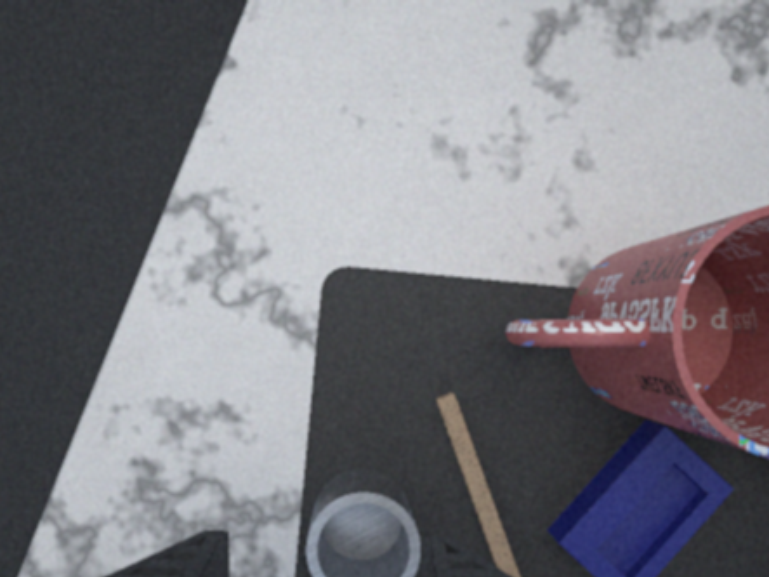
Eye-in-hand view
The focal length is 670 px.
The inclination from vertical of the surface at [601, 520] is 90 deg.
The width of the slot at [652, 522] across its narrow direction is 2.2 cm.
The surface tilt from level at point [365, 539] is 0 deg.
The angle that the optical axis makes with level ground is 86 deg.
